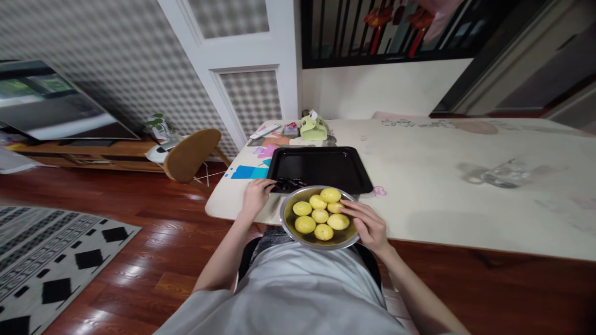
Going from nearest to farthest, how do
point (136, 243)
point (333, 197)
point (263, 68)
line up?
point (333, 197) → point (263, 68) → point (136, 243)

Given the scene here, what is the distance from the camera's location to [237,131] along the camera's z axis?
1292mm

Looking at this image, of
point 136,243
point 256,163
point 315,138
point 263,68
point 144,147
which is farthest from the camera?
point 144,147

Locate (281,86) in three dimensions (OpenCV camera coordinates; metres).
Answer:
(-0.105, -0.661, 0.949)

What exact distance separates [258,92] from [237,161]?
2.440ft

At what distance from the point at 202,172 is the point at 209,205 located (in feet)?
4.892

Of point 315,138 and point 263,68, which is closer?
point 315,138

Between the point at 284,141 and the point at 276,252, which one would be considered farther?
the point at 284,141

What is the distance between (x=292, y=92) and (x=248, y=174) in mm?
773

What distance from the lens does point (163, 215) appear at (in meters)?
1.313

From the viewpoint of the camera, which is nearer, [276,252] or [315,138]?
[276,252]

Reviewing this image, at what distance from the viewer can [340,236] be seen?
0.367m

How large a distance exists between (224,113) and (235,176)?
927 millimetres

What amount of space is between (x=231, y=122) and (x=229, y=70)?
45.1 cm

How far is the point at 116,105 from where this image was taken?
1.243m

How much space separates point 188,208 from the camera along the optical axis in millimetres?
1407

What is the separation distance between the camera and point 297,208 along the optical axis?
0.387 meters

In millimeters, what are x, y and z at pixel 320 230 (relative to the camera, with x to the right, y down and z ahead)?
(50, 194, 354)

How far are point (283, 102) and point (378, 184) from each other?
920 millimetres

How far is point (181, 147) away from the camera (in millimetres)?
612

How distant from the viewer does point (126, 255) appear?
97.7cm

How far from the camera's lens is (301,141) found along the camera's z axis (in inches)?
29.03

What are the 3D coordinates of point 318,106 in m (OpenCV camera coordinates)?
(0.164, -0.677, 1.314)
